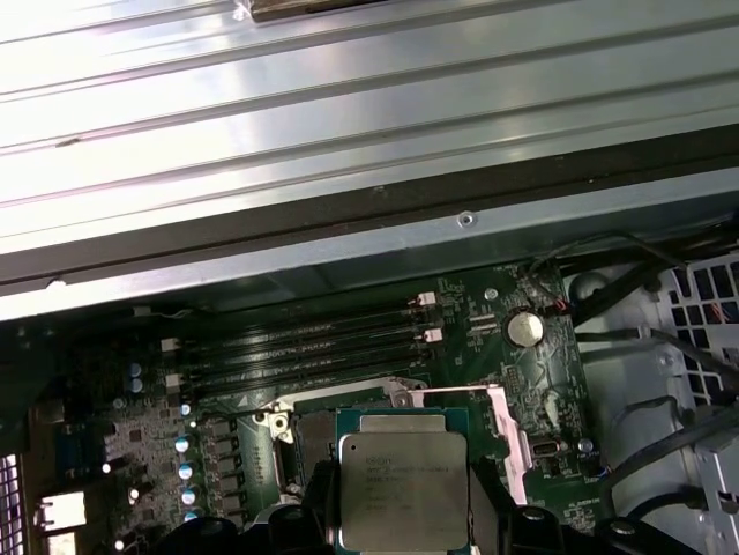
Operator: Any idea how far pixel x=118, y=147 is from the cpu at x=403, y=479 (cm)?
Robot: About 29.1 cm.
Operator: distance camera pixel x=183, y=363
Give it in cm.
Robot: About 26.1 cm.
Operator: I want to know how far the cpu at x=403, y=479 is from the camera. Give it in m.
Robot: About 0.151 m.
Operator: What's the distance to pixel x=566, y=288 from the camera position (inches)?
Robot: About 11.4 in.
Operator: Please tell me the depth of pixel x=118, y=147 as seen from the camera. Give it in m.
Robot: About 0.312 m.
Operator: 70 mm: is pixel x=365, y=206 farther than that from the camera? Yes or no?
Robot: Yes.
